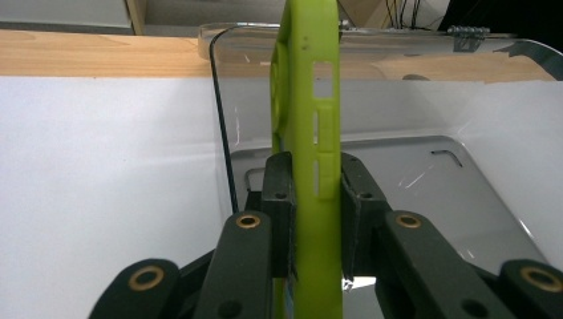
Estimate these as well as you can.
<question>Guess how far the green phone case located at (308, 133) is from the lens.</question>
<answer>It's about 0.09 m away.</answer>
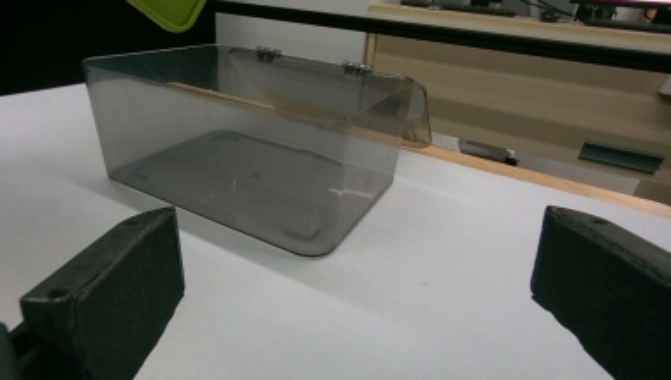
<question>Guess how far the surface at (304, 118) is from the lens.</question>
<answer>It's about 0.22 m away.</answer>
